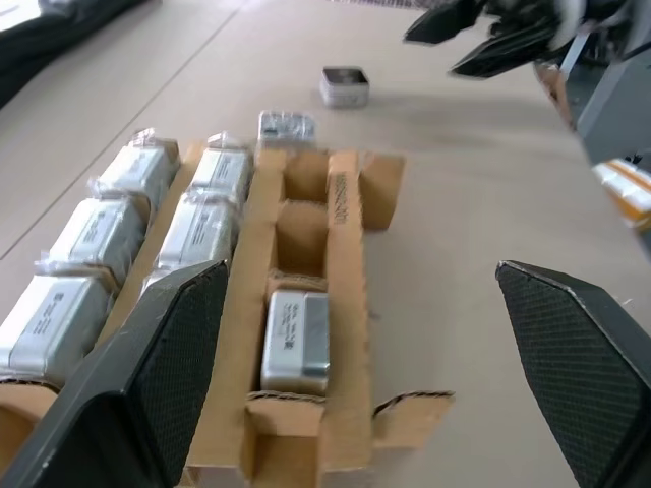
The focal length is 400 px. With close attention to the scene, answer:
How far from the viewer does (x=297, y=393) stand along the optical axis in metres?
0.14

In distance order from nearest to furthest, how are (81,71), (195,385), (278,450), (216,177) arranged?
(195,385)
(278,450)
(216,177)
(81,71)

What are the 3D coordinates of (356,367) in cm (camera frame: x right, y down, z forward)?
(1.1, 4.4, 14.6)

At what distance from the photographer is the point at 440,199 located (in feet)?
0.93

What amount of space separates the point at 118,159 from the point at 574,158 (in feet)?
1.14

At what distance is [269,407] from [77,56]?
17.26 inches

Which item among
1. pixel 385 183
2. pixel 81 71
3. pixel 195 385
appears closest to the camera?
pixel 195 385

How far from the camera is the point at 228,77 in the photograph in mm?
401

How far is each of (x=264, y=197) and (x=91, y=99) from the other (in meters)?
0.24

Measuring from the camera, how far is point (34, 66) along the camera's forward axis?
0.36 metres

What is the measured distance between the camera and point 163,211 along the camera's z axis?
20.6 centimetres

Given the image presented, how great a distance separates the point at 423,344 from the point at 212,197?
0.12m

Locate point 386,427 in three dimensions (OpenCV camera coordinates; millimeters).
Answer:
(22, 65, 145)

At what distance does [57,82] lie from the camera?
14.31 inches

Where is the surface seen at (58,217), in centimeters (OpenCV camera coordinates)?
(-16.4, -1.8, 24.5)

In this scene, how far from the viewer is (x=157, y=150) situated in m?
0.22

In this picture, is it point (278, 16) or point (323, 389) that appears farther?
point (278, 16)

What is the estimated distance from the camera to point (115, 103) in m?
0.35

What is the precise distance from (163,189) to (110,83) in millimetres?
229

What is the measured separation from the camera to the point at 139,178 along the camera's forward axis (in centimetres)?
20.4

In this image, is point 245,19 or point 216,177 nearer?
point 216,177

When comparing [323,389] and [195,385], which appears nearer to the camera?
[195,385]

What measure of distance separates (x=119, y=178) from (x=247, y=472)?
0.15m
